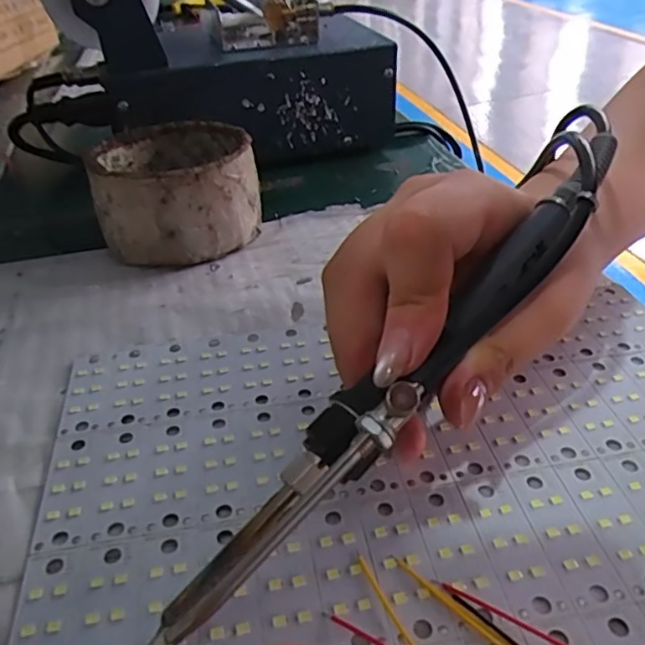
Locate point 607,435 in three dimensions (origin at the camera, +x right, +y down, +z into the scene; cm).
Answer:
(9.6, 3.8, 20.3)

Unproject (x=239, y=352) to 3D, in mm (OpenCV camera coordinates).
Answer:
(-34, 12, 245)

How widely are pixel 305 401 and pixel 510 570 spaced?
0.293 feet

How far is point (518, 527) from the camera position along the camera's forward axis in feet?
0.580

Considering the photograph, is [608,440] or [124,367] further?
[124,367]

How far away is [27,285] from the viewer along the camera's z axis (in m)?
0.294

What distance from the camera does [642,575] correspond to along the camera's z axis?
16.4 cm

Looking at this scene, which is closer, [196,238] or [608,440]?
[608,440]

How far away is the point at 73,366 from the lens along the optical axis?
24.2cm

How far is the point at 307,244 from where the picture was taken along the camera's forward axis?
31.6 cm

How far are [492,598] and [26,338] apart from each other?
0.210m

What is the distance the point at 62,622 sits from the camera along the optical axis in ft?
0.520

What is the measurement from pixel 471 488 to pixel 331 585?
0.177ft

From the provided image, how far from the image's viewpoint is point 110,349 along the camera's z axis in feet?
0.816

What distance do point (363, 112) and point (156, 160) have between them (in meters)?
0.140

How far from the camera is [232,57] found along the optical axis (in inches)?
14.32

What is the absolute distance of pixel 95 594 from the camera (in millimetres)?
164

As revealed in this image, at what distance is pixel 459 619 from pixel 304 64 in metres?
0.319

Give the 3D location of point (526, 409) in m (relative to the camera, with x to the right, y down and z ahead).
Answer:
(0.072, 0.031, 0.214)

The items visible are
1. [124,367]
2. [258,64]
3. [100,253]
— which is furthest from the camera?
[258,64]

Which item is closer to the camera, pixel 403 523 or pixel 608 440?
pixel 403 523

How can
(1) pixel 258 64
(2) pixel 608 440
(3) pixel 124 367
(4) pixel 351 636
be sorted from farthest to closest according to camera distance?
(1) pixel 258 64, (3) pixel 124 367, (2) pixel 608 440, (4) pixel 351 636

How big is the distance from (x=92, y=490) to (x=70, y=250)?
0.562 feet
